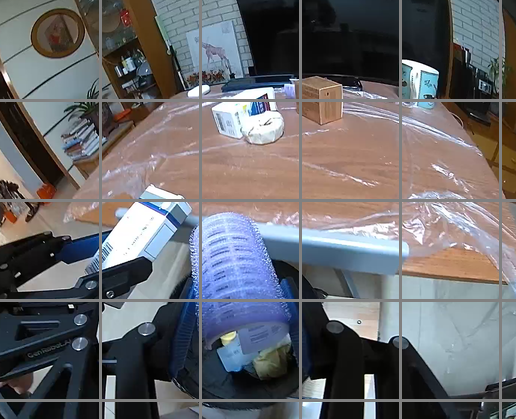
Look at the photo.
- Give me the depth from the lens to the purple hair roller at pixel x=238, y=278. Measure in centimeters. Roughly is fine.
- roughly 10 cm
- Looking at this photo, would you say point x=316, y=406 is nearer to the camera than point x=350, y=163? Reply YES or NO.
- NO
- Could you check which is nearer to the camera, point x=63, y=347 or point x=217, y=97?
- point x=63, y=347
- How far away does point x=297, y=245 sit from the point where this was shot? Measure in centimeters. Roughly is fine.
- roughly 18 cm
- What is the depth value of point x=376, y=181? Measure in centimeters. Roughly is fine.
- roughly 22 cm
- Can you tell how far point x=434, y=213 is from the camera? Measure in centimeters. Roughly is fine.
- roughly 18 cm
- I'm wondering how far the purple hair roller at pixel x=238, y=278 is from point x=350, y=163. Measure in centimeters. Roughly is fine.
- roughly 21 cm
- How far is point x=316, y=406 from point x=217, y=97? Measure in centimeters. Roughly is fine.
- roughly 106 cm
